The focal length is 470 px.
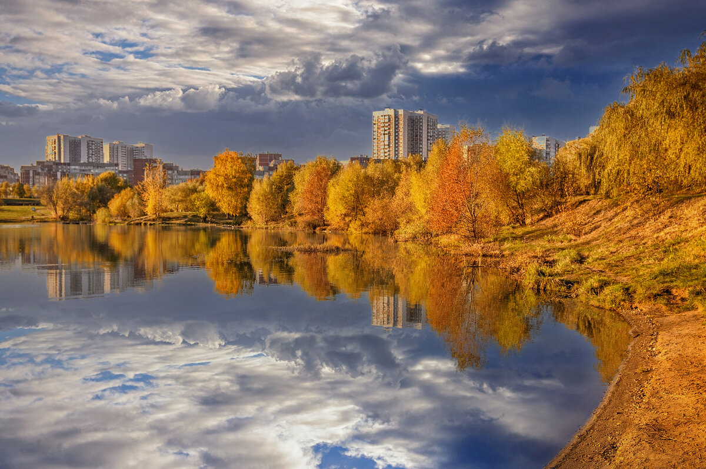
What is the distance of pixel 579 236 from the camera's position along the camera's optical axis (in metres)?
29.0

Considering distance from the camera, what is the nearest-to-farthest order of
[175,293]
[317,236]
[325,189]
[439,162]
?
[175,293] → [439,162] → [317,236] → [325,189]

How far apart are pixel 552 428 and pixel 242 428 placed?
5270 millimetres

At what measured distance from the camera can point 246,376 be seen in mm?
10250

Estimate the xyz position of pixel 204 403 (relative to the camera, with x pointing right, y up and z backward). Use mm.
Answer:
(-2811, -3195, -8820)

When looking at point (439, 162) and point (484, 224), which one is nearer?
point (484, 224)

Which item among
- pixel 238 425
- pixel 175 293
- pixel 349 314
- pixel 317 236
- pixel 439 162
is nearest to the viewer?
pixel 238 425

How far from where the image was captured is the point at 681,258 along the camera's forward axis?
1723 cm

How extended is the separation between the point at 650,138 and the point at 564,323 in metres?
11.2

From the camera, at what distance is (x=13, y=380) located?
32.1 feet

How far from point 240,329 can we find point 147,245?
29929mm

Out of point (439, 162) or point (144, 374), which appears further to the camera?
point (439, 162)

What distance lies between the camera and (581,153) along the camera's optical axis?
37.5 m

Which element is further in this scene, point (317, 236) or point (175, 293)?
point (317, 236)

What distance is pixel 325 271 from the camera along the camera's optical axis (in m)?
26.1

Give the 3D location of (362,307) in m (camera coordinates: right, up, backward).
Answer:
(0.34, -2.68, -17.16)

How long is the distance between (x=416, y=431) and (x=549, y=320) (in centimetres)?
919

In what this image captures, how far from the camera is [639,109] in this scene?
21406mm

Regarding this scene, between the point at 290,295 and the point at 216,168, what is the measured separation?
61931 mm

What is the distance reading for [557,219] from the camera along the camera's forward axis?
118 ft

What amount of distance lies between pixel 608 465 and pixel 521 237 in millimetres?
29967

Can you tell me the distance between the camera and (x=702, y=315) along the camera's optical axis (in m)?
12.3

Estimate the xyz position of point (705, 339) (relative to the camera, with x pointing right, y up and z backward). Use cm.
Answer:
(786, -234, -1041)
